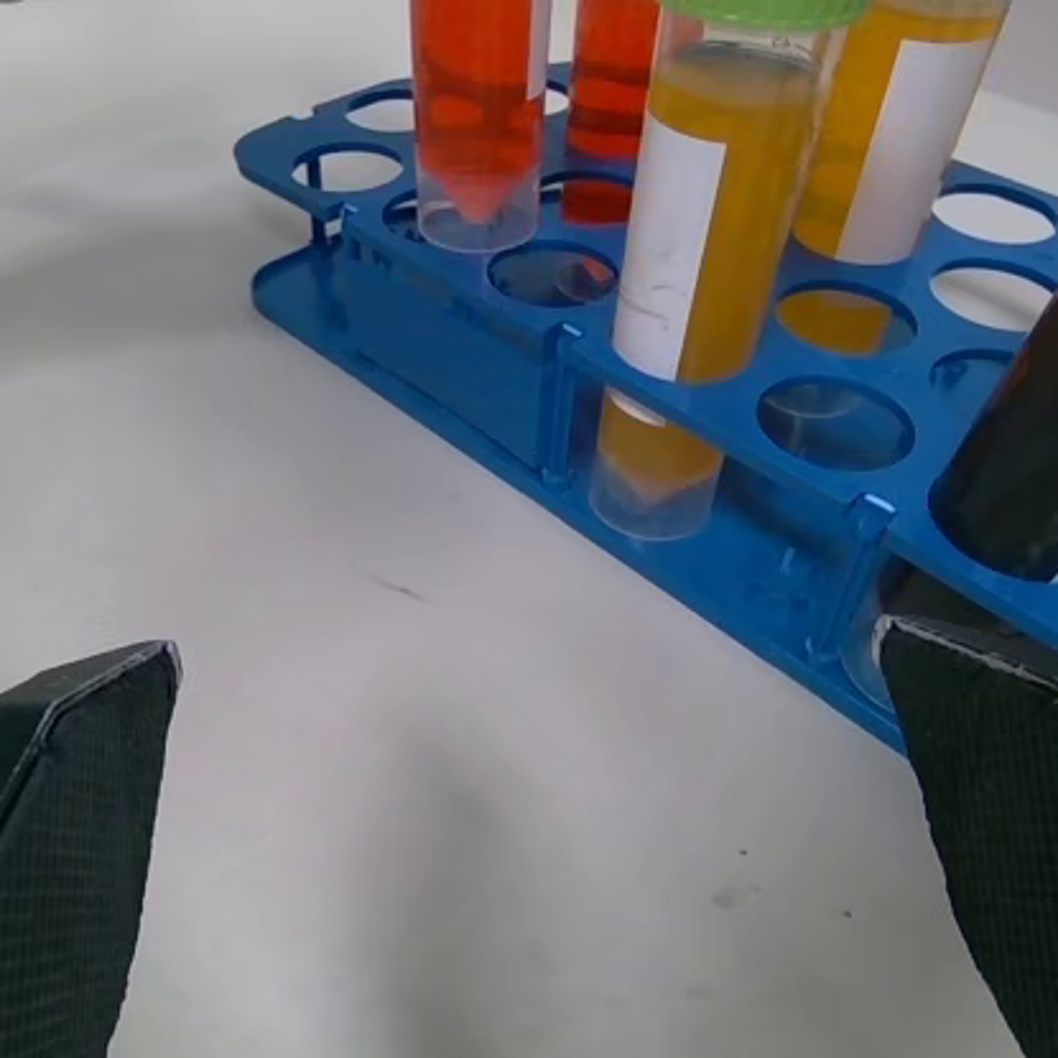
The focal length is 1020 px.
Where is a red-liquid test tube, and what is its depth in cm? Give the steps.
Position in the image: (478, 105)
Edge pixels: (416, 126), (541, 126)
Size in the image = 541 - 416 = 125 px
True size: about 2.6 cm
Depth = focal length * true size / size in the image = 1020 * 2.6 / 125 = 21.2 cm
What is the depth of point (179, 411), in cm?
25.3
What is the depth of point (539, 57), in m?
0.202
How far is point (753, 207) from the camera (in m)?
0.169
